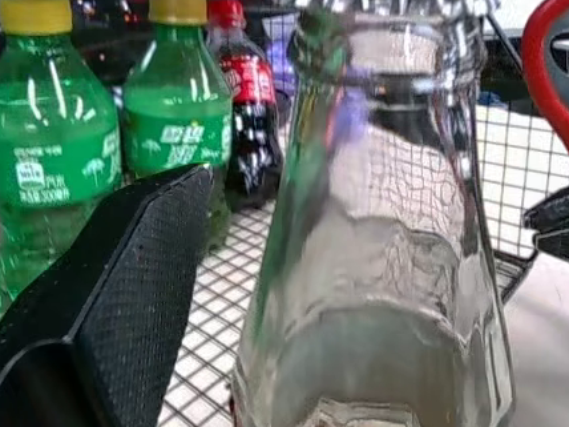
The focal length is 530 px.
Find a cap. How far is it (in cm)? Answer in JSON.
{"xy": [25, 12], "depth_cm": 23.1}
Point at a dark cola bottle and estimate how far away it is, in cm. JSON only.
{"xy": [254, 172], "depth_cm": 37.7}
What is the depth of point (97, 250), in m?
0.065
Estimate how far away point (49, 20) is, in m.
0.237
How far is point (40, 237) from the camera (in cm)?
25.2
